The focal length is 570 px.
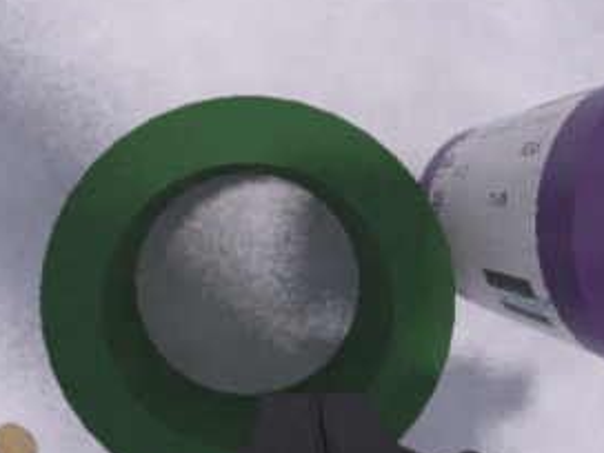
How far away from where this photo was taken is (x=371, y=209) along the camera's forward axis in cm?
14.5

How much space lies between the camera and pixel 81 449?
7.37 inches

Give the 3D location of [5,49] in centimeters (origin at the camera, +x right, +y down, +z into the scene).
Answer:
(-10.5, -6.4, 18.0)

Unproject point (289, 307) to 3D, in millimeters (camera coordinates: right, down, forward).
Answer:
(-4, 27, 193)

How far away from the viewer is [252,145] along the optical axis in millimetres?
142

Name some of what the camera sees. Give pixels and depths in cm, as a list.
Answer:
- coin (14,445): 18.3 cm

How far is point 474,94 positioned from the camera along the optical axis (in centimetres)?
19.7

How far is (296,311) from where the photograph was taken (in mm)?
193

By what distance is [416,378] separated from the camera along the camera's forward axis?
5.84 inches

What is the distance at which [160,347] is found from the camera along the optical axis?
0.189m

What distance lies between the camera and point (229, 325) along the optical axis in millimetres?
191
